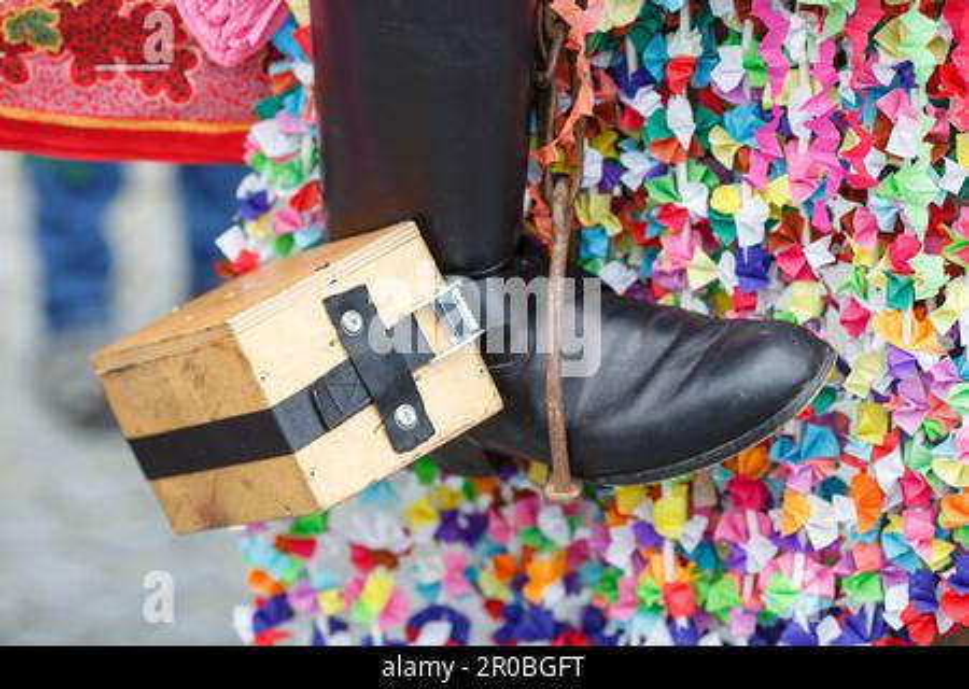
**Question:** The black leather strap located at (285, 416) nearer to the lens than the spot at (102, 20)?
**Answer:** yes

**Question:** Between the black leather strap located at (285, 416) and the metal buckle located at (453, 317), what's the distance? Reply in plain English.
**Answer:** 0.13 meters

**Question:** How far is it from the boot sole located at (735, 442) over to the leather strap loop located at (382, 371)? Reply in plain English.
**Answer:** About 0.23 meters apart.

